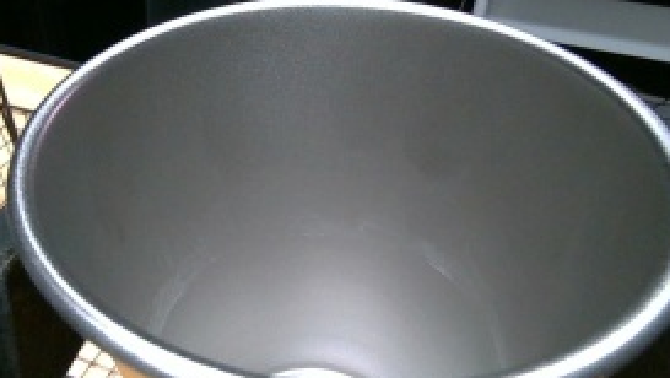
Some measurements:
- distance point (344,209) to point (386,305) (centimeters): 2.6
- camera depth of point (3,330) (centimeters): 6.3
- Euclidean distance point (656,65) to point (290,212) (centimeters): 209.5
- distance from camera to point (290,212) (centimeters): 12.1
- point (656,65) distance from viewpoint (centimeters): 187.8
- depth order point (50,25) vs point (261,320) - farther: point (50,25)
